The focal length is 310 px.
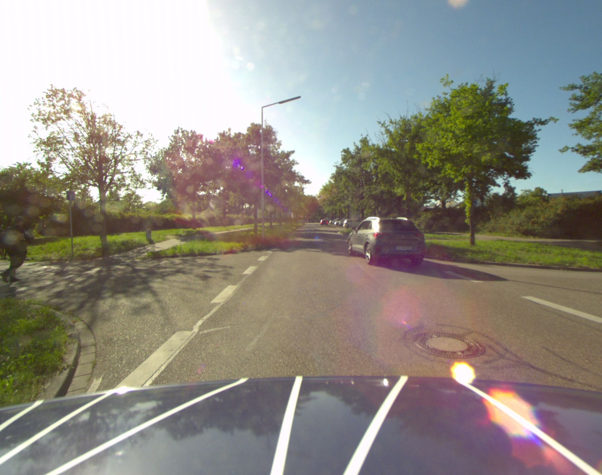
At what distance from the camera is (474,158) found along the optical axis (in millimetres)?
13752

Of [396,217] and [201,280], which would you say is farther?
[396,217]

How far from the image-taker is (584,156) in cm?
1665

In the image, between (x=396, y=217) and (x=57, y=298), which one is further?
(x=396, y=217)

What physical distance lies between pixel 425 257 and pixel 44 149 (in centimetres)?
1963

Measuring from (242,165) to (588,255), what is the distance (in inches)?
846

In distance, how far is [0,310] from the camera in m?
5.73

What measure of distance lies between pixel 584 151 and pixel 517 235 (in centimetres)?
700

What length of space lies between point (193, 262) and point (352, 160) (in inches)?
1267

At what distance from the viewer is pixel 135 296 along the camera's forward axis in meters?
7.14

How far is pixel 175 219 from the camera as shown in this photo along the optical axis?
41473 millimetres

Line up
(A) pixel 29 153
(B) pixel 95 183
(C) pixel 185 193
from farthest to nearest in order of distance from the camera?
(C) pixel 185 193
(B) pixel 95 183
(A) pixel 29 153

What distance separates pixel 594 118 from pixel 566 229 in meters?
7.06

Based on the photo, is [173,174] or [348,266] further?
[173,174]

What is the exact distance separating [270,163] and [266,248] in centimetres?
1039

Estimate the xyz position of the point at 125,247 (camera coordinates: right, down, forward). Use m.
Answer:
(-9.58, 0.50, 16.95)

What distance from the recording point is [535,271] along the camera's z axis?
9968mm

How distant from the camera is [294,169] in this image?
37010mm

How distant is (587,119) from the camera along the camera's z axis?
1610cm

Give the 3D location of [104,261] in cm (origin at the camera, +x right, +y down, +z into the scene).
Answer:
(-869, 102, 1374)

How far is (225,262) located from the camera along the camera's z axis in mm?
12335

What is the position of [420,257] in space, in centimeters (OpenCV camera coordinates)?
(323, 54, 847)

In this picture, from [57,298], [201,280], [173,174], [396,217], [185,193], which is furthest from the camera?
[396,217]
